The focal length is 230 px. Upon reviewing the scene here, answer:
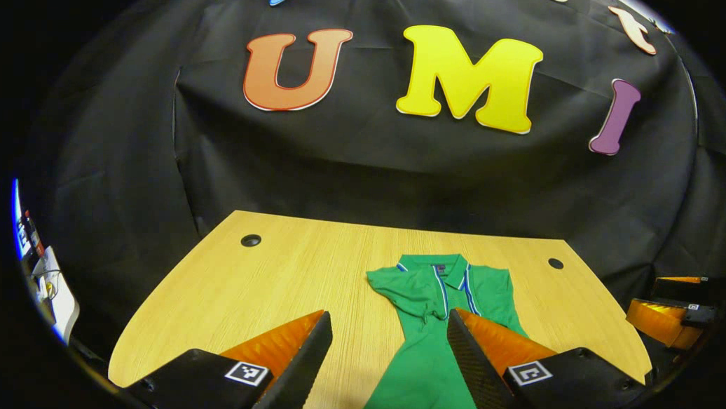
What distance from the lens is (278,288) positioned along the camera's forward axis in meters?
0.392

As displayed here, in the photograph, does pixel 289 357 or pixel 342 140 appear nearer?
pixel 289 357

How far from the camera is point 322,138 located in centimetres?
52.7

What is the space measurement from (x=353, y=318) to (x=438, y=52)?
25.45 inches

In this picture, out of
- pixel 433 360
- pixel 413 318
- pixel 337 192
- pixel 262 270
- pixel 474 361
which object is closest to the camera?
pixel 474 361

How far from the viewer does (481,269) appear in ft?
1.377

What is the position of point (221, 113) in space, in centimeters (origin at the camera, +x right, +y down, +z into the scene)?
(-41.1, -29.7, 49.8)

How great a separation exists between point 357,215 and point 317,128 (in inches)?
11.27

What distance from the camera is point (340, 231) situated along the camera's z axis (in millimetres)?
593

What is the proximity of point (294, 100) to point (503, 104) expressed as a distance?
1.650ft

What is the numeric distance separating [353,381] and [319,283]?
0.746 feet

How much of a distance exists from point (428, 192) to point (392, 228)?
15.1 cm

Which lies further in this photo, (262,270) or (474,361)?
(262,270)

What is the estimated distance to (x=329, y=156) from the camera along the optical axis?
0.548m

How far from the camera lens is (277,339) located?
3.76 inches

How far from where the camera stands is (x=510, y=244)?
51.4cm

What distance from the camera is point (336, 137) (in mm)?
524

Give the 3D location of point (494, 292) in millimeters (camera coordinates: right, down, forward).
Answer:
(255, 195, 354)

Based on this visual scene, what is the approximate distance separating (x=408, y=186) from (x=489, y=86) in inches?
14.00

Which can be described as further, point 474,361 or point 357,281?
point 357,281

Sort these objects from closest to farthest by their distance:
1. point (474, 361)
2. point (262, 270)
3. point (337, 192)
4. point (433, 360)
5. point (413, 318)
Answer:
point (474, 361)
point (433, 360)
point (413, 318)
point (262, 270)
point (337, 192)

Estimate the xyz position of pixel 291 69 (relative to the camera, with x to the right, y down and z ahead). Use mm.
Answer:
(-192, -387, 450)

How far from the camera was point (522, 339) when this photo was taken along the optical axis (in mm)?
76
